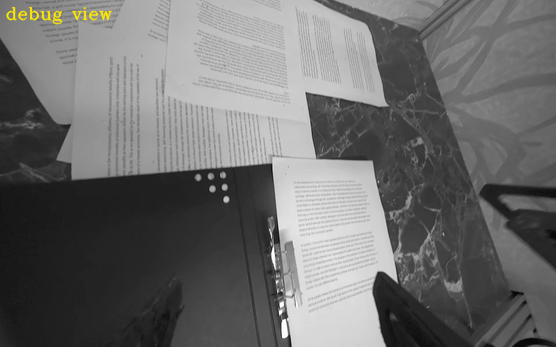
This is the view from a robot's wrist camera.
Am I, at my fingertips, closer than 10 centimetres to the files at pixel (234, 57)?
Nope.
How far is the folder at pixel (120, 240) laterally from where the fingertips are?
Left by 15 centimetres.
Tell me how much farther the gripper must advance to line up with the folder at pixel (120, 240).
9 centimetres.
